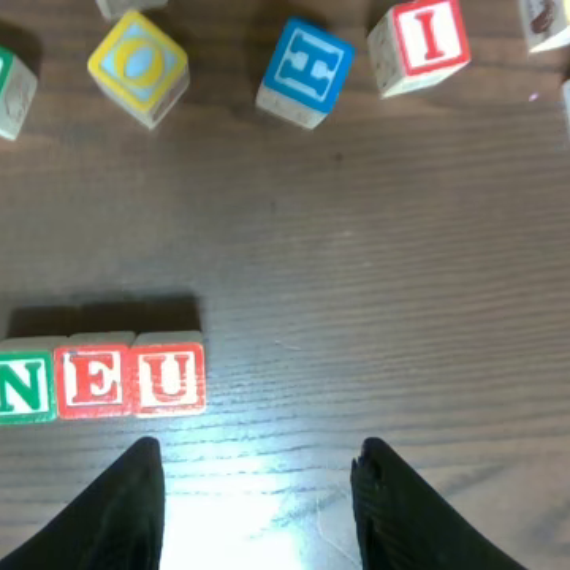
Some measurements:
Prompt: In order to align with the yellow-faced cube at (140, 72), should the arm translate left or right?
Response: left

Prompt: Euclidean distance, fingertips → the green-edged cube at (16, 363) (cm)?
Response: 14.6 centimeters in a straight line.

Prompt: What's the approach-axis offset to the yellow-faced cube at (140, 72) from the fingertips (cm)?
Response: Approximately 14.7 centimeters.

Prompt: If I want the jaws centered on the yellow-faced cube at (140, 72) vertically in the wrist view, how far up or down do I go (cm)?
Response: Nudge it 5.9 centimeters up.

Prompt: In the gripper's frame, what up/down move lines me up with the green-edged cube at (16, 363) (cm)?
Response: Move 4.7 centimeters down.

